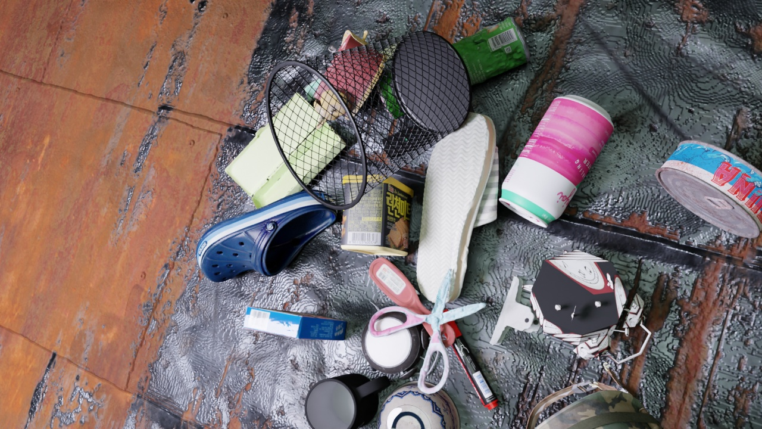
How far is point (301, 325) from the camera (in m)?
0.775
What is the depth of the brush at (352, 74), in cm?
91.3
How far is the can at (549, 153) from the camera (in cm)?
73.6
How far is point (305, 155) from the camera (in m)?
0.889
